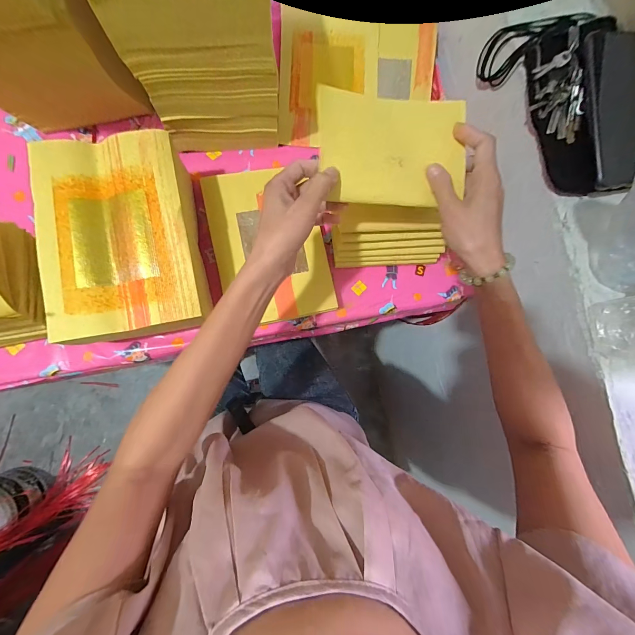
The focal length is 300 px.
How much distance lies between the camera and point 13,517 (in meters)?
0.874

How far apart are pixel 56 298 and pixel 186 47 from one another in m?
0.297

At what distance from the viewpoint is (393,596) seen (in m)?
0.180

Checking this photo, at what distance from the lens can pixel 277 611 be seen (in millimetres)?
166

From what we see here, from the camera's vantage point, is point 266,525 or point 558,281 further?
point 558,281

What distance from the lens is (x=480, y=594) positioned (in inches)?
7.61

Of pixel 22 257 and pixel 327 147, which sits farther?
pixel 22 257

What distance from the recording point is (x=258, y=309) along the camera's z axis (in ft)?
0.961

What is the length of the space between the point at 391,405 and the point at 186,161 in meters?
1.021

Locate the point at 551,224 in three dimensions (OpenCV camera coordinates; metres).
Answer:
(0.302, -0.120, 0.385)

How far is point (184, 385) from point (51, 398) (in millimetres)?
1152

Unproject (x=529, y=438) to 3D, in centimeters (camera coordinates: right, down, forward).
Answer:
(23.1, 13.2, 32.5)

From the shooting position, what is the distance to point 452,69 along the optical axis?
52.0 centimetres

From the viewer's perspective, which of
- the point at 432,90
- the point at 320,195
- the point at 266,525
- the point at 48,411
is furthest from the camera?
the point at 48,411

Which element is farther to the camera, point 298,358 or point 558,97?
point 298,358

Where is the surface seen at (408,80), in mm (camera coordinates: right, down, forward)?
(152, -397, 500)

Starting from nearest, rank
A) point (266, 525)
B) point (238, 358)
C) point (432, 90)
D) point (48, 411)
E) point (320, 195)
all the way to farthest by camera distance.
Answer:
1. point (266, 525)
2. point (320, 195)
3. point (238, 358)
4. point (432, 90)
5. point (48, 411)

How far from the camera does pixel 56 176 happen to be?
337mm

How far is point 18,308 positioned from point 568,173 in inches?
26.18

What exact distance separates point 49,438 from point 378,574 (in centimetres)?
134.2

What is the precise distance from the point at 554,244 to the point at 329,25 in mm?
494

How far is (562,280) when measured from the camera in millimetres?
383

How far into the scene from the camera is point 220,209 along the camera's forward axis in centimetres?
43.5
